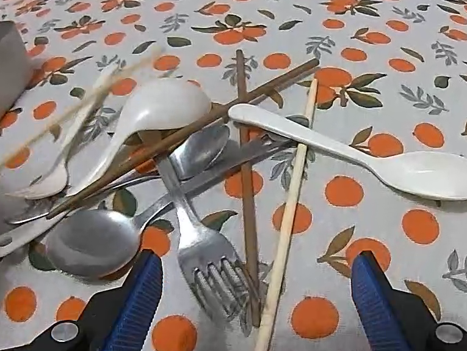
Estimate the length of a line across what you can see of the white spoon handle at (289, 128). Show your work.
Actual size ≈ 9.1 cm
Edges: (231, 108), (372, 158)
Size in the image = √((372 - 231)² + (158 - 108)²) = 150 px
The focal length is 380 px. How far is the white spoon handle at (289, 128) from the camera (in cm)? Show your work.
Distance from the camera = focal length · actual size / size in the image = 380 · 9.1 / 150 = 23.1 cm
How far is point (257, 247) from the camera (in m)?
0.180
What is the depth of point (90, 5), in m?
0.390
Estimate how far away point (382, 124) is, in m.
0.232
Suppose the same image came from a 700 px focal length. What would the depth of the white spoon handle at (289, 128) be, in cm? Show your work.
Distance from the camera = focal length · actual size / size in the image = 700 · 9.1 / 150 = 42.5 cm
